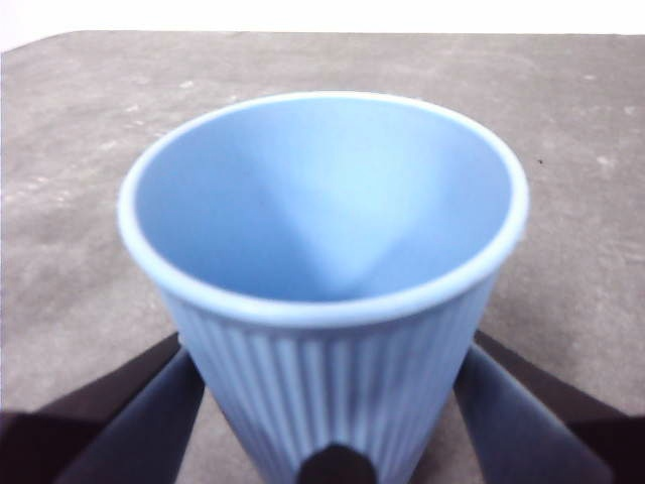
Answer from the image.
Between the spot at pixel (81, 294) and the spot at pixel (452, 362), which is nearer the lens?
spot at pixel (452, 362)

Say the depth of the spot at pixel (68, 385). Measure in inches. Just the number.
8.0

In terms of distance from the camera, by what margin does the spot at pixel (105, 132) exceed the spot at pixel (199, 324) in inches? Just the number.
14.0

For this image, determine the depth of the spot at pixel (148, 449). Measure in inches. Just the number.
3.6

